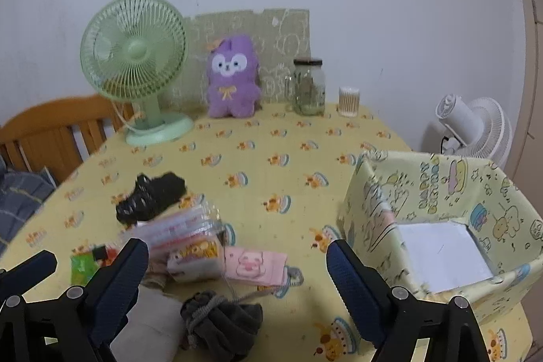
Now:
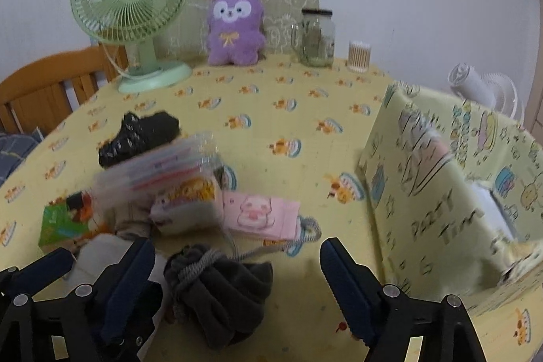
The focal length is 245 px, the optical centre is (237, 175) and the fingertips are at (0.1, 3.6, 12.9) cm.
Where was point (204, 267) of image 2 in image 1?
[211, 308]
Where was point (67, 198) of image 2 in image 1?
[92, 250]
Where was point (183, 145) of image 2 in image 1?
[190, 213]
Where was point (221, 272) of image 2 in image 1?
[224, 312]
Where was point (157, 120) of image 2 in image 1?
[166, 181]
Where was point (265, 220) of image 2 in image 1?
[258, 270]
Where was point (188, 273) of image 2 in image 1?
[199, 313]
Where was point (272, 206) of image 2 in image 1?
[263, 259]
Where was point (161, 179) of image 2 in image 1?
[174, 241]
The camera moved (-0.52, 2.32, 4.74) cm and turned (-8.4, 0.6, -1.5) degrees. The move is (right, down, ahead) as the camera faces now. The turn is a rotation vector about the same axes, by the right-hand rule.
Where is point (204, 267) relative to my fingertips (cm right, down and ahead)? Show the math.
Same point in image 1: (211, 308)
Lens distortion: too large to triangulate
Estimated depth ≈ 11.8 cm
Right of the camera ≈ -1.7 cm
Down from the camera ≈ 4.7 cm
From the fingertips = (right, down, depth) - fingertips = (-1.7, 4.7, 11.8) - (0.1, 3.6, 12.9) = (-1.8, 1.1, -1.1) cm
Would closing now pinch that exact spot? yes
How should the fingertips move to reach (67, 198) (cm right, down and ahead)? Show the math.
Same point in image 1: (92, 250)
Lens distortion: too large to triangulate
Estimated depth ≈ 18.5 cm
Right of the camera ≈ -15.6 cm
Down from the camera ≈ 2.1 cm
From the fingertips = (right, down, depth) - fingertips = (-15.6, 2.1, 18.5) - (0.1, 3.6, 12.9) = (-15.7, -1.5, 5.6) cm
Would closing now pinch that exact spot? no
